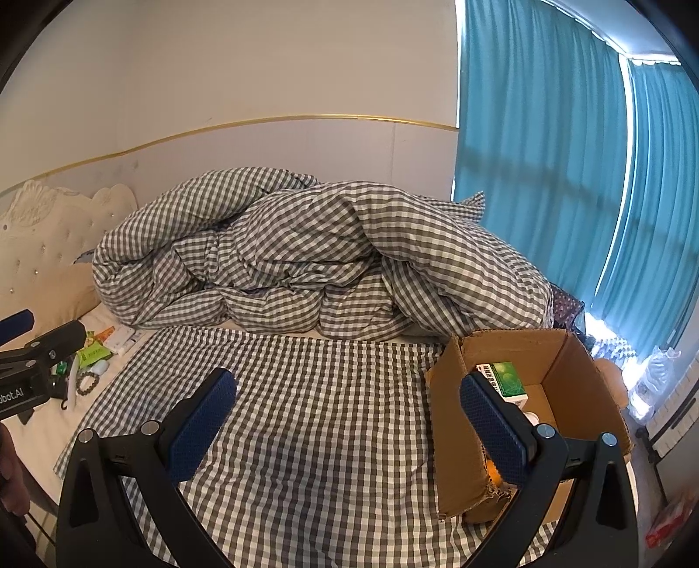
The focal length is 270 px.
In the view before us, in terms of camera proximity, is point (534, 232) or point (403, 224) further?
point (534, 232)

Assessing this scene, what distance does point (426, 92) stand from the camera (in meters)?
1.044

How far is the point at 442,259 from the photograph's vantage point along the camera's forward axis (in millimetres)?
418

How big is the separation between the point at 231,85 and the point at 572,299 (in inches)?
104.04

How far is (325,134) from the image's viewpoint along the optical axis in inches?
46.81

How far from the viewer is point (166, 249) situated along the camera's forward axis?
567 mm

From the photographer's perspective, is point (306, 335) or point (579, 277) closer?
point (306, 335)

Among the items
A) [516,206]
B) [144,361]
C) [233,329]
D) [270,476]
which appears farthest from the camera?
[516,206]

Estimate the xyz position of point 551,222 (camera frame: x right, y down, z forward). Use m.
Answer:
(1.361, -0.478, 1.406)

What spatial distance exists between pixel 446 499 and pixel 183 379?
1.764 feet

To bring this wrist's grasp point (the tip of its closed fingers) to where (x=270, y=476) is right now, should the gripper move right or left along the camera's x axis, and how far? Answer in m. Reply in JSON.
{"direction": "left", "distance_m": 0.121}

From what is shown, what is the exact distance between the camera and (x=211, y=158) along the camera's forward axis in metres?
1.236

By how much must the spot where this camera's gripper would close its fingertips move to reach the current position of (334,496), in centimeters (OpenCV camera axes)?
(-2.3, 25.2, 17.5)

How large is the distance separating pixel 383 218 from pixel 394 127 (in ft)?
3.244

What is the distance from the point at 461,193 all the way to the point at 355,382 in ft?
4.207

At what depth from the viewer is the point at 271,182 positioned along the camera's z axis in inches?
24.75

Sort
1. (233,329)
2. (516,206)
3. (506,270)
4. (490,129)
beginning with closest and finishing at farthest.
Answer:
1. (506,270)
2. (233,329)
3. (490,129)
4. (516,206)

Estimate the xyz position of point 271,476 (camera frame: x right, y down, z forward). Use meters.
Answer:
(-0.119, 0.278, 0.328)

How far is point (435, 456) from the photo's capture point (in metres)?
0.324

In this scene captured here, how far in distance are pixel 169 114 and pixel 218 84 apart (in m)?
0.368

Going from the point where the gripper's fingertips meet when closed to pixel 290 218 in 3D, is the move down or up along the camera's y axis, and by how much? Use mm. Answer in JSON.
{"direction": "up", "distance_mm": 187}

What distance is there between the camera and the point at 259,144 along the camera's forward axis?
120.9cm

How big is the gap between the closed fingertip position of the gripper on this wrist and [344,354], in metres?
0.457

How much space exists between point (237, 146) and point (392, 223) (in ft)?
3.972

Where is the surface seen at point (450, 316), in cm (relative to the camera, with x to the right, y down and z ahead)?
(18.0, 4.1, 45.8)

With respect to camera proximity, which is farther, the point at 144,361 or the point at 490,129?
the point at 490,129

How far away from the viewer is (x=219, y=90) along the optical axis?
1.035m
